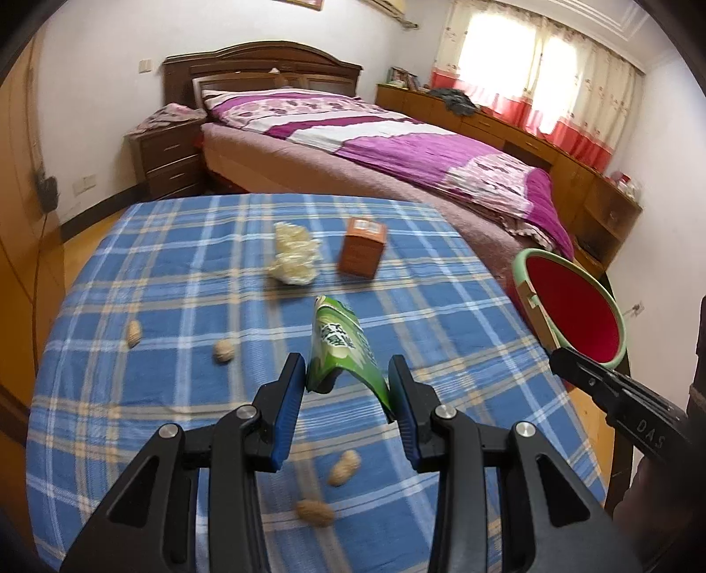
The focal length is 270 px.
### the orange box broader than 2 cm
Answer yes or no.
Yes.

### What's the camera depth reading for the orange box?
27.0 cm.

### Which of the purple quilt and the green snack wrapper is at the greater distance from the camera?
The purple quilt.

### I'd like the real length of the orange box, please.
6.3 cm.

